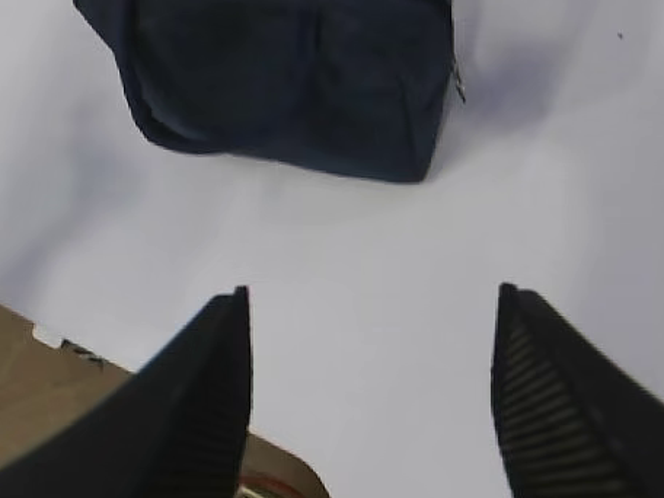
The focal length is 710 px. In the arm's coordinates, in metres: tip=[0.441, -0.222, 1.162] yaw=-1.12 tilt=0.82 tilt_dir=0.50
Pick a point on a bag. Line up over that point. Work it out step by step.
Bag: pixel (267, 3)
Going straight down, the gripper lands at: (390, 444)
Error right in the picture ≈ -0.062 m
Error up in the picture ≈ 0.228 m
Picture right, in the arm's axes = (cos(yaw), sin(yaw)) = (cos(-1.12), sin(-1.12)) = (0.436, -0.900)
Picture up, in the arm's axes = (-sin(yaw), cos(yaw)) = (0.900, 0.436)
Move = error right × picture right + error up × picture up = -0.062 × (0.436, -0.900) + 0.228 × (0.900, 0.436) = (0.178, 0.155) m
Goal = tip + move = (0.441, -0.222) + (0.178, 0.155) = (0.619, -0.067) m
Length of the move = √(0.178² + 0.155²) = 0.236 m
Lined up before the move (within 0.02 m)? 0.236 ≥ 0.02, so no
